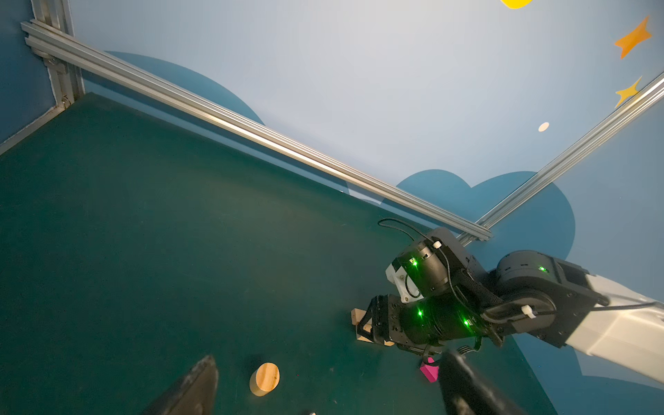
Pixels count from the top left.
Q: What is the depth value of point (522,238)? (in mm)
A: 762 mm
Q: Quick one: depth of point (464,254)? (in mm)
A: 258 mm
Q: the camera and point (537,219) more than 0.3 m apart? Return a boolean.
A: True
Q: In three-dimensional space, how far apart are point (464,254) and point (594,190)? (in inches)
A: 28.3 in
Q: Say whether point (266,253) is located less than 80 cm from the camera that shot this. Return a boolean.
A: True
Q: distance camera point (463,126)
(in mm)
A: 607 mm
